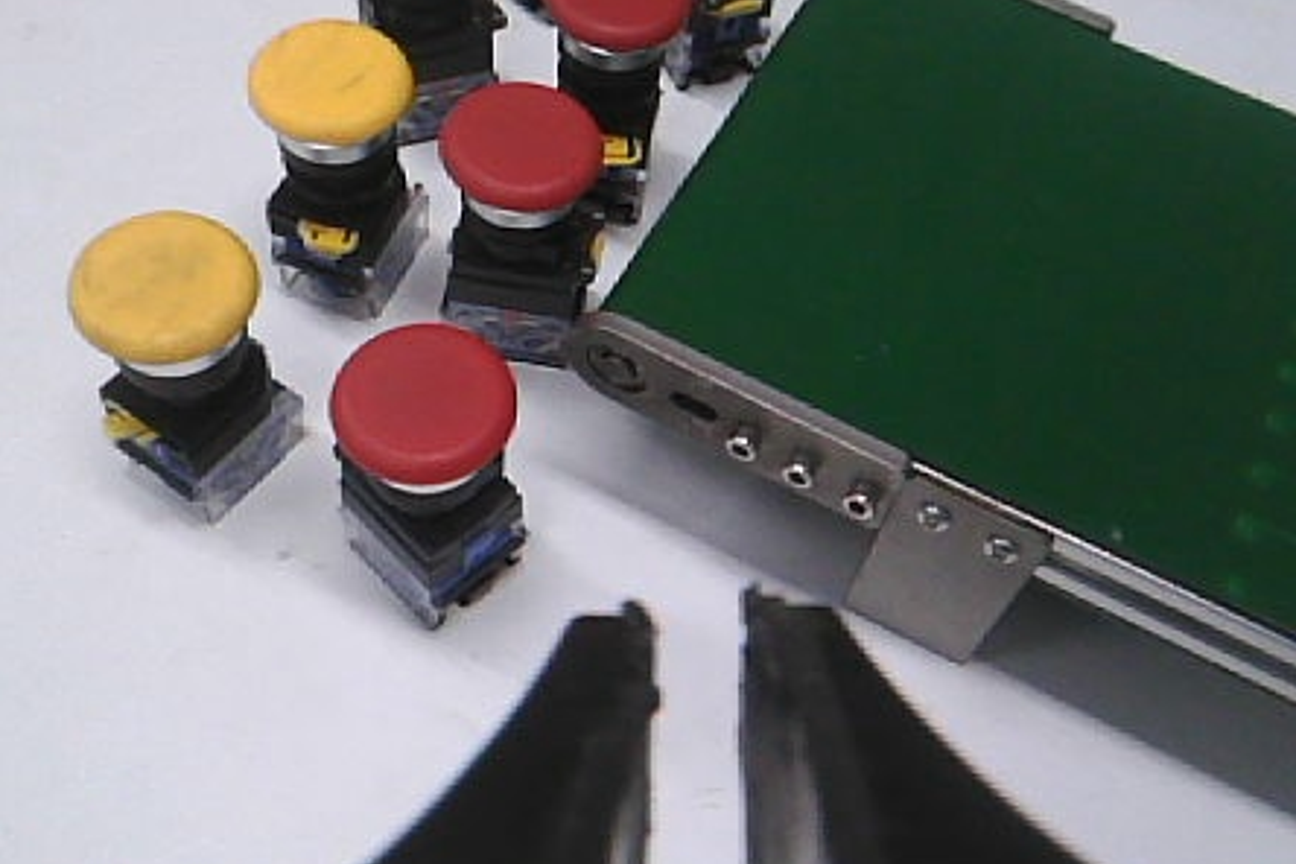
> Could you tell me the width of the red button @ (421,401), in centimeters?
approximately 3.7 cm
